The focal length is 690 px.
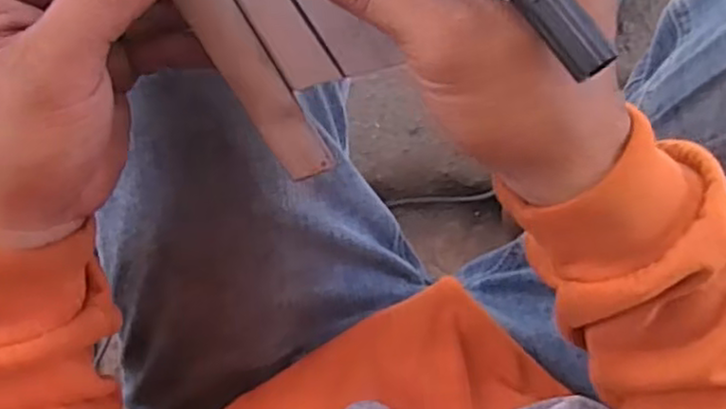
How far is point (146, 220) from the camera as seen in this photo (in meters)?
0.312

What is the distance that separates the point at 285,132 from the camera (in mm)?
258

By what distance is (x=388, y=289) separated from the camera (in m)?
0.405

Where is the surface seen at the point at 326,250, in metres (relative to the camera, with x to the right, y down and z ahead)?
(-0.020, 0.022, 0.359)

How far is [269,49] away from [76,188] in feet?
0.267

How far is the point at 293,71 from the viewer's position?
24.2 centimetres

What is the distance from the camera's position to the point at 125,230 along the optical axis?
32.1cm

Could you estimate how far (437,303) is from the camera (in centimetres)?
36.5

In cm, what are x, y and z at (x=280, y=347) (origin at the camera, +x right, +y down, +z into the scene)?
(-4.4, 7.2, 36.2)

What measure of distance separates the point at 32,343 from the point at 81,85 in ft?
0.316

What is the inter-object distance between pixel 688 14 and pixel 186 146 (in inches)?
10.94

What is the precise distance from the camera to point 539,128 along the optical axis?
205 millimetres

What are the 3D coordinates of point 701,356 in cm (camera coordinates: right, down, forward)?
(11.5, 5.1, 25.2)

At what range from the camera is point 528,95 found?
19.9 cm

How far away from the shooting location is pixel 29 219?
0.222 m

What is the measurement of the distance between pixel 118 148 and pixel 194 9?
0.060m

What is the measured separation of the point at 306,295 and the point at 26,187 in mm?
178

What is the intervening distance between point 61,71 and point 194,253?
131 millimetres
